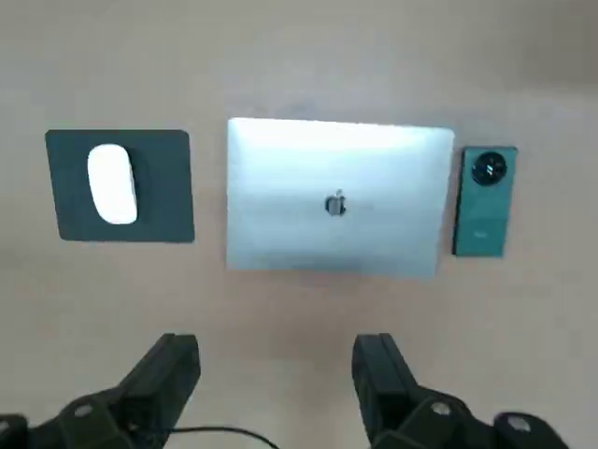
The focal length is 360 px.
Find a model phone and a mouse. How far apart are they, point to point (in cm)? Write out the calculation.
Model phone: pixel (484, 201), depth ≈ 50.2 cm
Mouse: pixel (113, 182), depth ≈ 50.6 cm
Gap across the image ≈ 52.1 cm
Depth gap = 50.6 - 50.2 = 0.4 cm
Distance = √(gap across the image² + depth gap²) = √(52.1² + 0.4²) = 52.1 cm
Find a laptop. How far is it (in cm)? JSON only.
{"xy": [336, 210], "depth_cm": 51.1}
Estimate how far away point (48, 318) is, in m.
0.576
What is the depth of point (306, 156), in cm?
49.6
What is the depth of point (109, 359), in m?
0.590
